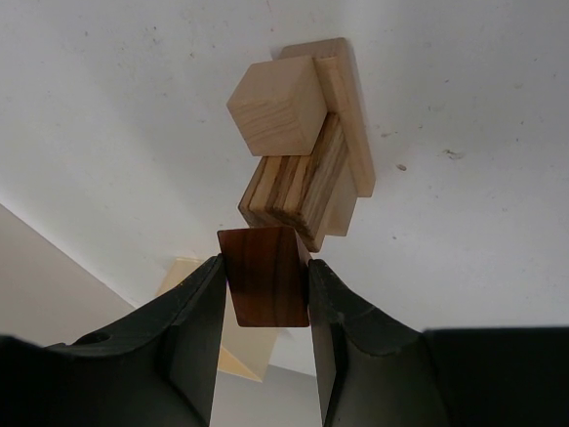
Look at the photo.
camera to the surface at (521,270) distance pls
Tell me briefly. Answer: Its depth is about 25.1 centimeters.
How much further from the camera does the surface at (434,257) appear to be than the surface at (516,195)? Tell me briefly. Answer: 6.9 centimeters more distance.
Does the camera see the surface at (223,111) at a greater distance than the surface at (282,168)? Yes or no? Answer: Yes.
Next, the distance between the surface at (434,257) and the surface at (162,46). Tell me briefly. Answer: Somewhere around 22.0 centimeters.
